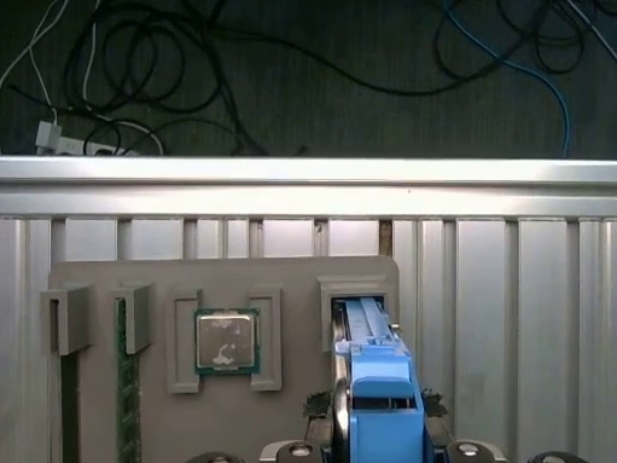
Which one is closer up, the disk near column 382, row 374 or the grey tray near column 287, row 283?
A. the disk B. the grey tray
A
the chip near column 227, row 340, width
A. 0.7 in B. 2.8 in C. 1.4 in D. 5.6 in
C
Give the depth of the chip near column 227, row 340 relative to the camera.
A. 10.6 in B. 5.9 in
A
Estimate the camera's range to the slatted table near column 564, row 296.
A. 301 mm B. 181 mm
A
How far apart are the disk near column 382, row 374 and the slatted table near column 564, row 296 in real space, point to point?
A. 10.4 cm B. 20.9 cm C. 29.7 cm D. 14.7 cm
B
